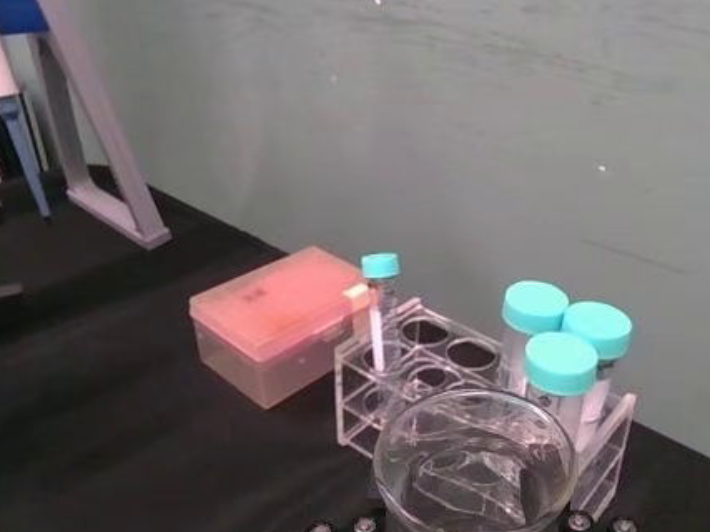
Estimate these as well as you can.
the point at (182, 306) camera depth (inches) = 22.6
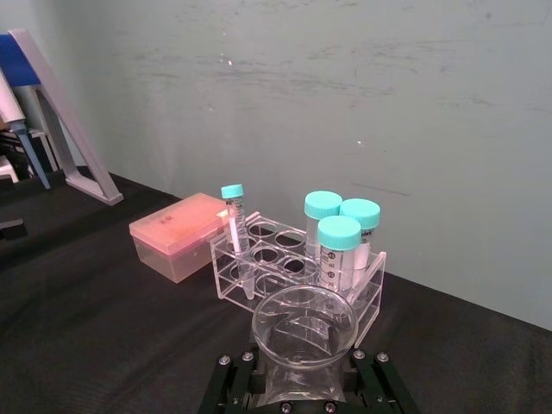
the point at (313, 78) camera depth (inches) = 26.4
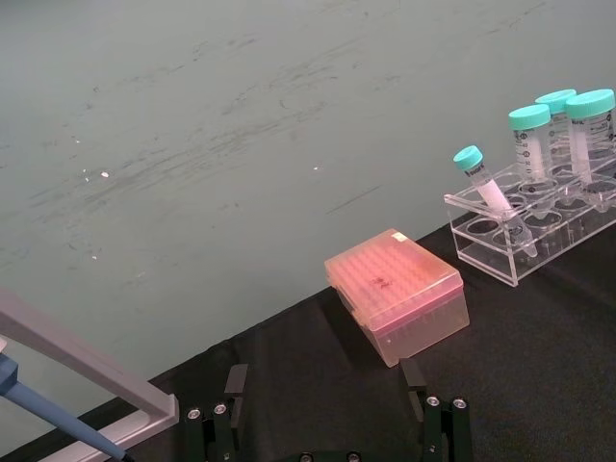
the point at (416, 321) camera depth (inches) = 11.8
